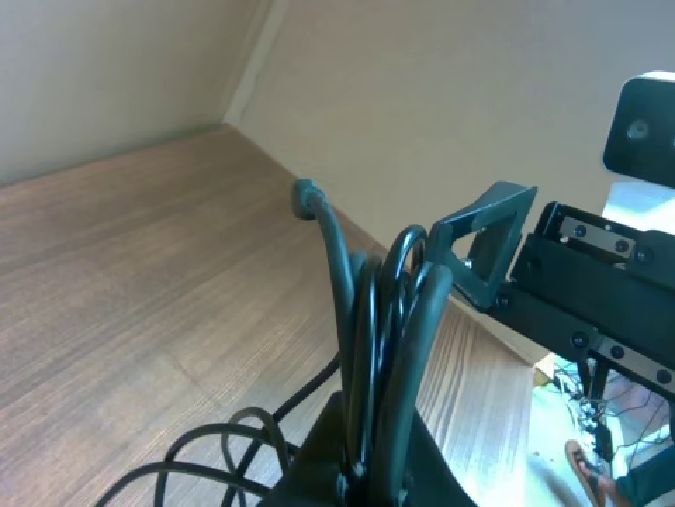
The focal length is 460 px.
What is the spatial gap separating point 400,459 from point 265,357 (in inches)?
21.49

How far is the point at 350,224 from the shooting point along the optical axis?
0.902 m

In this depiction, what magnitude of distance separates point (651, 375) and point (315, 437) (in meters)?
0.182

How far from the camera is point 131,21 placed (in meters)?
0.586

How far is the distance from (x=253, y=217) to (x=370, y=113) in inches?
10.89

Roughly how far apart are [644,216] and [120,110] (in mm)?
683

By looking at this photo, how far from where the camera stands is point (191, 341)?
1.829ft

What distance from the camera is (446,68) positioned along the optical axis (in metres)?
0.730

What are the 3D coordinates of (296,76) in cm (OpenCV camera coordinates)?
(-7.4, -32.4, 84.5)

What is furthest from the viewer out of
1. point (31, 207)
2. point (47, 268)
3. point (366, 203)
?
point (366, 203)

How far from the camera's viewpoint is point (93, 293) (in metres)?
0.541

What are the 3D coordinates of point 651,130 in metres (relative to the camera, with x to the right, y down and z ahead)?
(0.133, -0.052, 0.182)

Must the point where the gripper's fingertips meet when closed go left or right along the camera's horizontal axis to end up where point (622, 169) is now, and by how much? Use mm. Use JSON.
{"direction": "right", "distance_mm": 122}

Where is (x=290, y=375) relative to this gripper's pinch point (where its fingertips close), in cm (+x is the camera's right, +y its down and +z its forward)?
(-6.6, 12.2, 49.5)

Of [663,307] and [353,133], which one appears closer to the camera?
[663,307]

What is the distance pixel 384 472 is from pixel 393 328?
0.025 m

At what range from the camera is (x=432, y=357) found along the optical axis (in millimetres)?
747

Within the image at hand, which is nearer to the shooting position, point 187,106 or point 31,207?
point 31,207

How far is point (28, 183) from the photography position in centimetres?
60.2

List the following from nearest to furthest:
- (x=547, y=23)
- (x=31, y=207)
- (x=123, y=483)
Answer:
(x=123, y=483)
(x=31, y=207)
(x=547, y=23)

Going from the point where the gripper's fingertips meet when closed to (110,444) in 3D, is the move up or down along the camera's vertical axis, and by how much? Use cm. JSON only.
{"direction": "down", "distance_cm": 14.5}

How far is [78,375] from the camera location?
1.544 feet

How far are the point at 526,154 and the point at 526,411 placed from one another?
17.36 inches

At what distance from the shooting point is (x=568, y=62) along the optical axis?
0.653m

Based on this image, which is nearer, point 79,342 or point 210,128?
point 79,342

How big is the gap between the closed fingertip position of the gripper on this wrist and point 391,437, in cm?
2.5

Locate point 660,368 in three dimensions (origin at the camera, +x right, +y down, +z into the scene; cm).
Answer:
(13.9, 4.9, 18.4)
